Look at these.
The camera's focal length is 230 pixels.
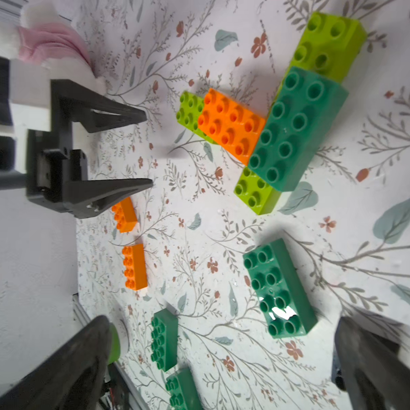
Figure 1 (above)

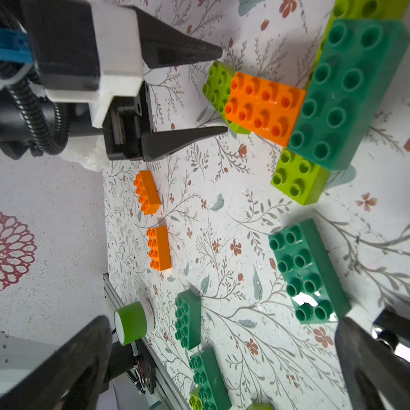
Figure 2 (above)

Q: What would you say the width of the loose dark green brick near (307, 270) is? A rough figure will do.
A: 3 cm wide.
